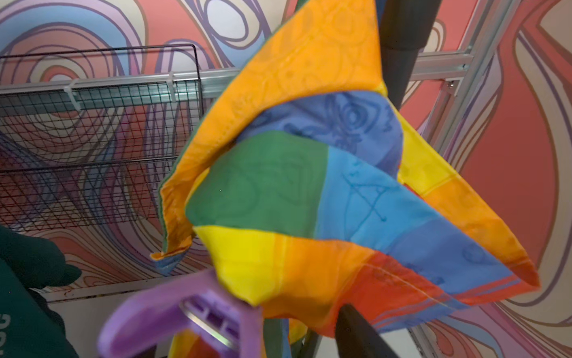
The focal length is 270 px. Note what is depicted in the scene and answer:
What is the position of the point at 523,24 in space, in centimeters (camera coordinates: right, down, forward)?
(31.2, -19.4, 40.9)

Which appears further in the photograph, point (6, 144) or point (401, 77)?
point (6, 144)

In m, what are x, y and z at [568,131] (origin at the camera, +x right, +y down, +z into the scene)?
(0.327, -0.054, 0.374)

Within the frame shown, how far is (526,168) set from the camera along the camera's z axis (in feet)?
1.391

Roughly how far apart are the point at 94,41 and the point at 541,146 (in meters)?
0.604

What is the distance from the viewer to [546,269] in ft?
1.358

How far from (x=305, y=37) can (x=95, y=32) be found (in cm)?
37.1

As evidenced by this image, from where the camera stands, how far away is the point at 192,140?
10.0 cm

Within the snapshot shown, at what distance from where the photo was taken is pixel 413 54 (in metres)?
0.163

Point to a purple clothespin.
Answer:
[180, 322]

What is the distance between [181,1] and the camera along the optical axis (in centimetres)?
32.9

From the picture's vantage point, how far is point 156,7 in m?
0.326

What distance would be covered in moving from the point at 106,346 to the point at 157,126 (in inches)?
16.61

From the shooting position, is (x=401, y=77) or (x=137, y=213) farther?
(x=137, y=213)

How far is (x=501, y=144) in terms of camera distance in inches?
17.84

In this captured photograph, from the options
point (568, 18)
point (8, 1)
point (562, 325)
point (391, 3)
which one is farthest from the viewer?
point (562, 325)

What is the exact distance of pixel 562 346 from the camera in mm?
406

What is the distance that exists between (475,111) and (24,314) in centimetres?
65.7
